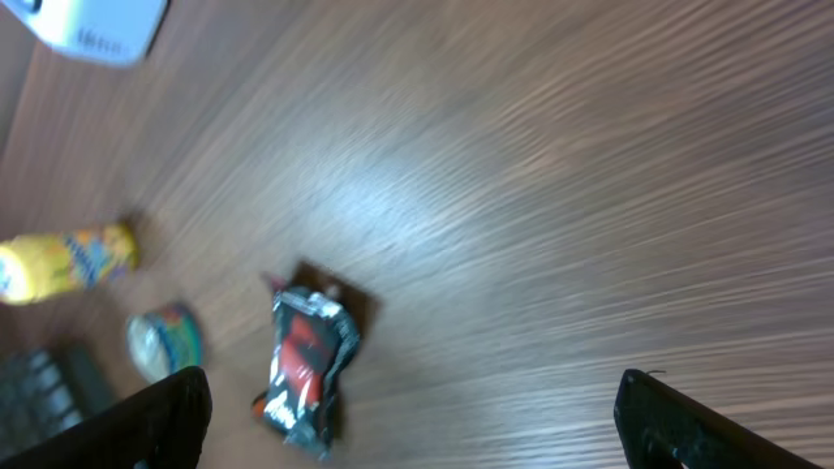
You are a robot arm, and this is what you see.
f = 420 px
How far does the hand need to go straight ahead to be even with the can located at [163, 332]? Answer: 23.4cm.
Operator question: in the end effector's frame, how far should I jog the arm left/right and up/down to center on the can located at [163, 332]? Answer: 22.6cm to the left / 16.8cm down.
